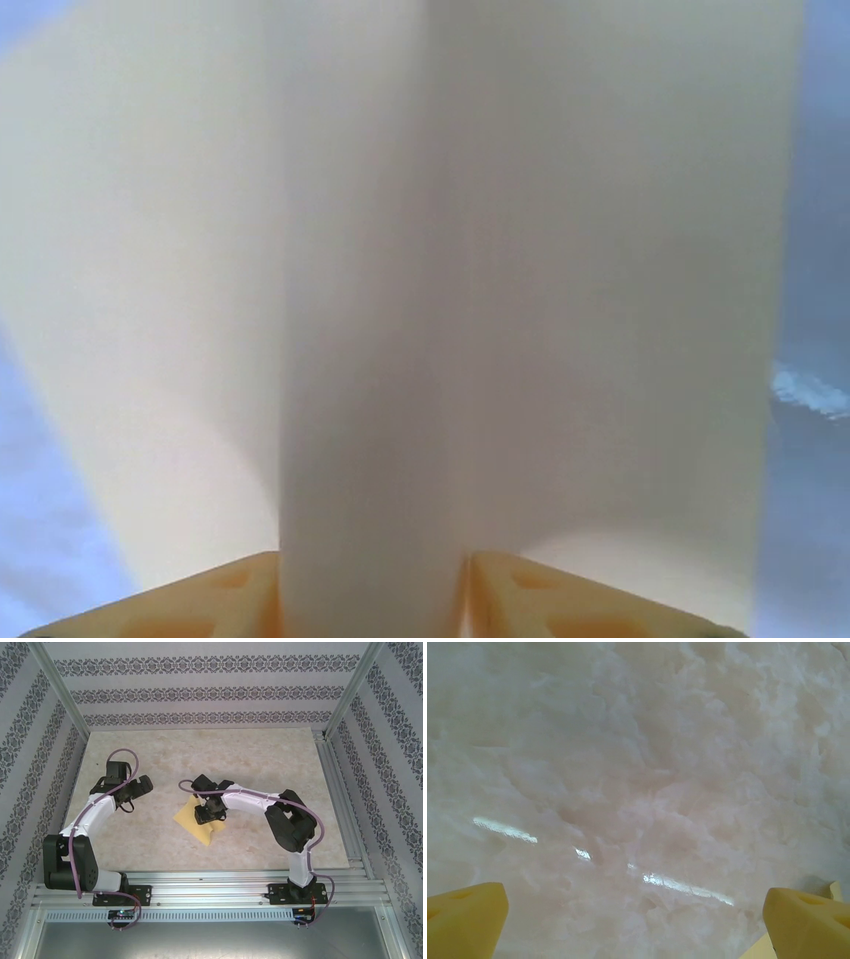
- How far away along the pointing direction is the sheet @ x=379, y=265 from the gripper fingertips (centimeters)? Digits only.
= 3.0
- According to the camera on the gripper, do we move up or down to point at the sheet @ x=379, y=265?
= up
